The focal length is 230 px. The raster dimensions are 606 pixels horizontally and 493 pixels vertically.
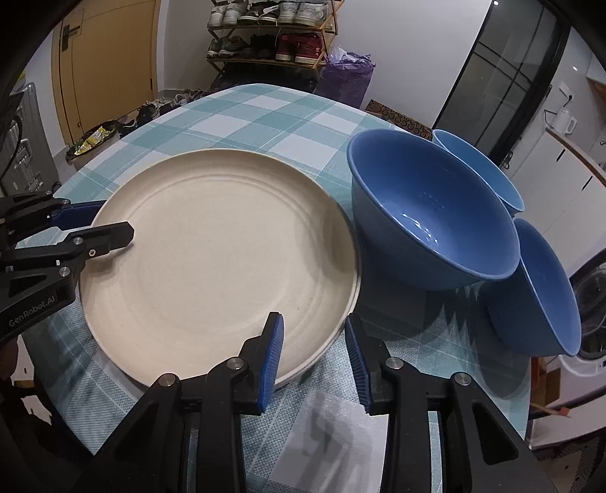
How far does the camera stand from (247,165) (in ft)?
0.642

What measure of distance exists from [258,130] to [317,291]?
0.281 meters

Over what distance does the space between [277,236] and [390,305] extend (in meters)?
0.108

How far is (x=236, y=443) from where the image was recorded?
0.044 meters

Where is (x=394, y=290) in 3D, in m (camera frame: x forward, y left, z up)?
(0.195, -0.070, -0.024)

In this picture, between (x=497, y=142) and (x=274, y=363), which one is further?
(x=497, y=142)

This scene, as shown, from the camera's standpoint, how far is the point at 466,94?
1126 mm

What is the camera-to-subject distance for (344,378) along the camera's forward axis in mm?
145

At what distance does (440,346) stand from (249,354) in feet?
0.549

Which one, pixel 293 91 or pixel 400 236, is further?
pixel 293 91

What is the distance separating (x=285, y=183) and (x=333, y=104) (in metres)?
0.395

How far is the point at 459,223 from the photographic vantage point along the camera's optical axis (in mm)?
212

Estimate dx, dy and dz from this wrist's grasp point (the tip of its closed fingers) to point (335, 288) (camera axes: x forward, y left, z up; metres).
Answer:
(0.024, -0.013, 0.019)

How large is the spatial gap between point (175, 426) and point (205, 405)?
14mm

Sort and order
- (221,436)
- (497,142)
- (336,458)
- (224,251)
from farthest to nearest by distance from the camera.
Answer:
(497,142) → (224,251) → (336,458) → (221,436)

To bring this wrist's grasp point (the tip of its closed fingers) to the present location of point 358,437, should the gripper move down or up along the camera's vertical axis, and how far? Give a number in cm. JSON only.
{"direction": "down", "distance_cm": 8.1}

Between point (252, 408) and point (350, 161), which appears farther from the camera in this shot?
point (350, 161)

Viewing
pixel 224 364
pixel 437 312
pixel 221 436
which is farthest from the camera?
pixel 437 312

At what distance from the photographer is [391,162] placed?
21.0 cm

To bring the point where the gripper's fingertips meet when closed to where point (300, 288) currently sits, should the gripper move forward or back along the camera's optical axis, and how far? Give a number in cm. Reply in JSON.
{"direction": "forward", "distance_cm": 3.0}

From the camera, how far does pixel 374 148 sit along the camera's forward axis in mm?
190

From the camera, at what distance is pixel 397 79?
0.862 m

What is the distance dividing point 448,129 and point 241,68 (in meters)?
1.593

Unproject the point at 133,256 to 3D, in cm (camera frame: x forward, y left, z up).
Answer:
(13.8, 13.8, 0.5)

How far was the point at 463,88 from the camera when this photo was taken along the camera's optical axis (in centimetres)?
110.3

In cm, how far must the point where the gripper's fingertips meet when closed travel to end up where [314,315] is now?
1.5

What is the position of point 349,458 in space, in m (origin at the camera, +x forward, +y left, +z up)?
(0.113, -0.023, -0.130)
